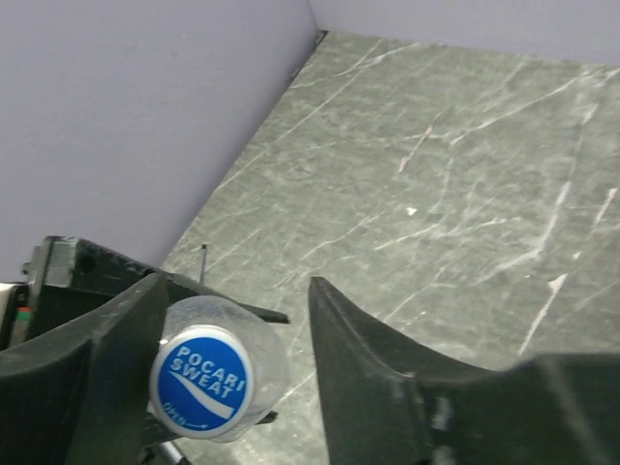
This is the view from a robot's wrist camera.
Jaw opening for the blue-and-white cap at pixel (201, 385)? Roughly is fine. Approx. 3 cm
